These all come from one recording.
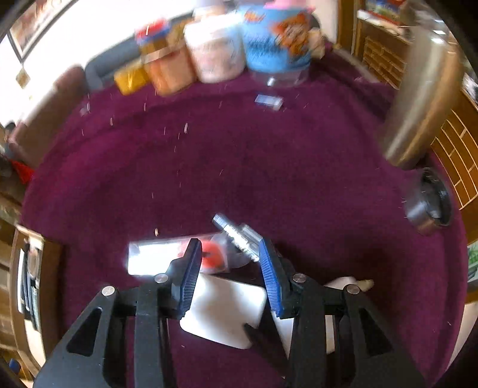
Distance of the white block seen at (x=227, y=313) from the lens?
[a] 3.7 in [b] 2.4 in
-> a
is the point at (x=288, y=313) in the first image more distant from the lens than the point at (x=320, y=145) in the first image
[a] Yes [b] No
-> b
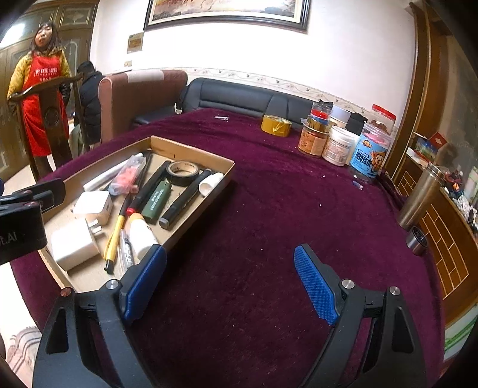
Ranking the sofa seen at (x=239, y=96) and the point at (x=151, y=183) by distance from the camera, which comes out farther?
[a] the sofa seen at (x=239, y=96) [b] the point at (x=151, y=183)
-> a
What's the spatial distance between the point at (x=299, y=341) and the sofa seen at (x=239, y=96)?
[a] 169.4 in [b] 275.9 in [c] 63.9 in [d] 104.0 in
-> c
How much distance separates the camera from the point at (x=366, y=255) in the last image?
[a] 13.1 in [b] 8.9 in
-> b
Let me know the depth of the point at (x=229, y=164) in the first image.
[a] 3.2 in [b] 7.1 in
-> b
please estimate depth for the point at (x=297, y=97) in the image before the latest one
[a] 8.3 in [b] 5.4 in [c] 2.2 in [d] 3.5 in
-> a
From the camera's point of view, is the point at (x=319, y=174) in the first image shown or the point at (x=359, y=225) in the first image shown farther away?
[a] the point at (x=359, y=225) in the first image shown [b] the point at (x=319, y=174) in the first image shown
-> b
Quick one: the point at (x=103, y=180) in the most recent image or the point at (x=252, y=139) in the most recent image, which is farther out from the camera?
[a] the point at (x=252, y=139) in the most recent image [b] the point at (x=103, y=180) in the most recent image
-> a
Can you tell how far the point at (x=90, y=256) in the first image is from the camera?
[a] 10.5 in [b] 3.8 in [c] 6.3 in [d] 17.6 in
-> c
